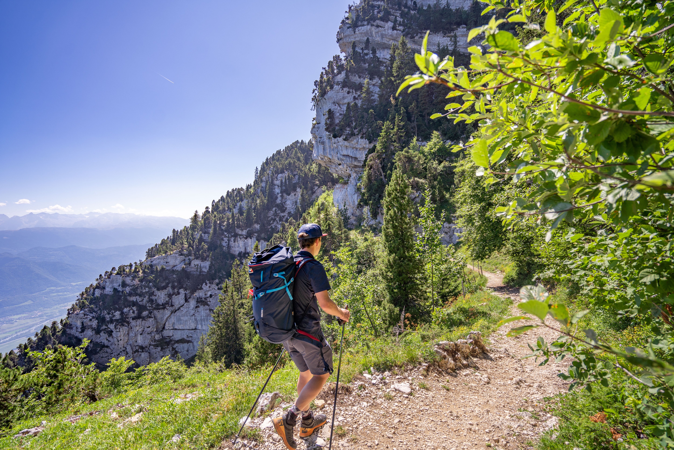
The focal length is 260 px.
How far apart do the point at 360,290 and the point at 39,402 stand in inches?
473

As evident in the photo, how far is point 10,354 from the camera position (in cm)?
4225

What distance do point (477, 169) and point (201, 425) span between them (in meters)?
5.14

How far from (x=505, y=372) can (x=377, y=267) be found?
11.3 metres

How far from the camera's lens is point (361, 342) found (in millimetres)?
7621

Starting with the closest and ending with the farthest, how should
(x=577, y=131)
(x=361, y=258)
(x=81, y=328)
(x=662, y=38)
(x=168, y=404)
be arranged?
(x=577, y=131) → (x=662, y=38) → (x=168, y=404) → (x=361, y=258) → (x=81, y=328)

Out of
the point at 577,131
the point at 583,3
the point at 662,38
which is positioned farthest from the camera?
the point at 583,3

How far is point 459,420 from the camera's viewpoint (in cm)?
418

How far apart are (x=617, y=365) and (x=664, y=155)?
1.24 m

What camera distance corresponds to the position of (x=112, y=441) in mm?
4309

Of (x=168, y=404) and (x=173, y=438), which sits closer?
(x=173, y=438)

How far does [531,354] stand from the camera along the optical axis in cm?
159

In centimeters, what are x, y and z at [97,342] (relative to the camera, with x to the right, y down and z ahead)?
(-6938, 3396, 7625)

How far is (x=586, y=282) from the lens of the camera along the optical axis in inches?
137

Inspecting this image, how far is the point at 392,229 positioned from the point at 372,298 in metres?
3.87

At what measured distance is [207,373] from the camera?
10195 millimetres

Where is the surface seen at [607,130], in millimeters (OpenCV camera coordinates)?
(985, -342, 958)

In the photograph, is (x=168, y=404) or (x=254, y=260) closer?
(x=254, y=260)

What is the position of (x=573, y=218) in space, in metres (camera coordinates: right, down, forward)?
(0.93, -0.03, 1.04)

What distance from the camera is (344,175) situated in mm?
69188

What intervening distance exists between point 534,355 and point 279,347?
23261 millimetres

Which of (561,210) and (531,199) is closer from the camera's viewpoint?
(561,210)

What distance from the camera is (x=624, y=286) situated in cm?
272
